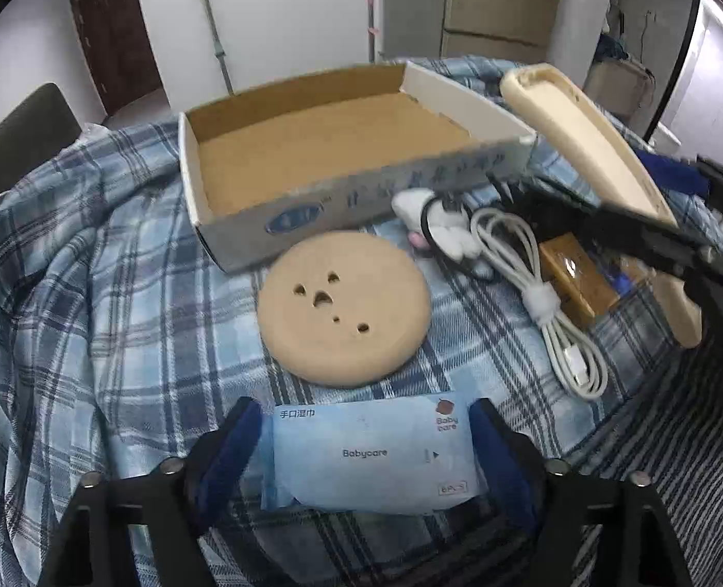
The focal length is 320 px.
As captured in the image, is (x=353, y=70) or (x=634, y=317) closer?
(x=634, y=317)

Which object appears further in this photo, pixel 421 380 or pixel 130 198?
pixel 130 198

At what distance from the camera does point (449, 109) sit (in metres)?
0.265

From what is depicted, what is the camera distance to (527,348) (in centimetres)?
14.2

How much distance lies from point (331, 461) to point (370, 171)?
13.4 centimetres

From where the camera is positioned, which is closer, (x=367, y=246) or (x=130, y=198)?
(x=367, y=246)

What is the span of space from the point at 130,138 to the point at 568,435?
39.3cm

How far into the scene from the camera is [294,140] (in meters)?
0.243

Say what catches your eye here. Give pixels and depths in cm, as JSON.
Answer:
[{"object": "squashy wipes pack", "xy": [370, 459], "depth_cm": 9.6}]

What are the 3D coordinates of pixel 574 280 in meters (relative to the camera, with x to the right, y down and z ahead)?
(0.117, -0.009, 0.146)

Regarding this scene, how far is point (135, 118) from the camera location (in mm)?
2154

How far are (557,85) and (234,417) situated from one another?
213 mm

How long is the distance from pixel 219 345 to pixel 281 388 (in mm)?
41

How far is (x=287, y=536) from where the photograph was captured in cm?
9.8

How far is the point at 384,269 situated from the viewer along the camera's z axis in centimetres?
15.2

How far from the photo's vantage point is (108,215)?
0.192 m

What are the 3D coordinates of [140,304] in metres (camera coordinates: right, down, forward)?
(-0.136, 0.004, 0.162)

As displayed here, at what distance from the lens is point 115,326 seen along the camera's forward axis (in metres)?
0.151
